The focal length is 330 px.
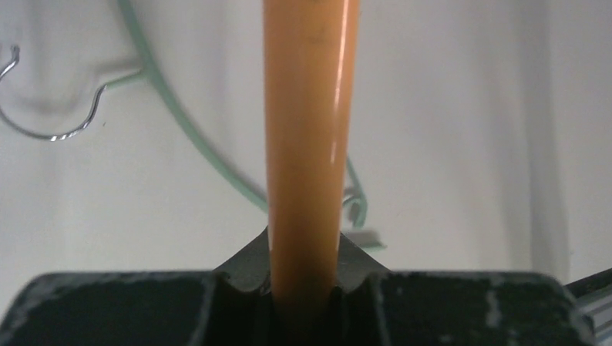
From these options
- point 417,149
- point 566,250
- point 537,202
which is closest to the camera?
point 417,149

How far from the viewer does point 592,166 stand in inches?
20.10

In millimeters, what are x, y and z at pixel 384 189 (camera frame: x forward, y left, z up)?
(316, -75, -16)

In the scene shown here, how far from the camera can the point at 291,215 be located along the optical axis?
0.208ft

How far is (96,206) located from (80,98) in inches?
2.69

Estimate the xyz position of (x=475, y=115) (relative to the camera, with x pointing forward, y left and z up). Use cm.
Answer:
(37.9, -19.6, 6.7)

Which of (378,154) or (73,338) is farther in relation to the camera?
(378,154)

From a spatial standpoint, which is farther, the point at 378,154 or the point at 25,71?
the point at 378,154

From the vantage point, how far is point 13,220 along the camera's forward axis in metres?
0.189

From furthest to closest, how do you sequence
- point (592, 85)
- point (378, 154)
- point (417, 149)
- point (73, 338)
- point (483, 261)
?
1. point (592, 85)
2. point (483, 261)
3. point (417, 149)
4. point (378, 154)
5. point (73, 338)

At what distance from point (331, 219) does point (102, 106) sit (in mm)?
203

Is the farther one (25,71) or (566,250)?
(566,250)

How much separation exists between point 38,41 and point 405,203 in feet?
1.017

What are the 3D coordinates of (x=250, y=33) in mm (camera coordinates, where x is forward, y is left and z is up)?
(254, 43, 108)

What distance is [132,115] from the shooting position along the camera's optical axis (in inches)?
8.54

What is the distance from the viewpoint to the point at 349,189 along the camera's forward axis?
0.297 metres

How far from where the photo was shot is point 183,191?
23.2 cm

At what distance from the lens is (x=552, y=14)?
1.496ft

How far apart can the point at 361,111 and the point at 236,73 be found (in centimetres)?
11.8

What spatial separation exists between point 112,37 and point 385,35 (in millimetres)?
232

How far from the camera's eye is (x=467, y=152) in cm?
37.2

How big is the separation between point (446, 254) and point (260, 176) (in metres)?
0.228

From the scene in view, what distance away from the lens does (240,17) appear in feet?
0.823
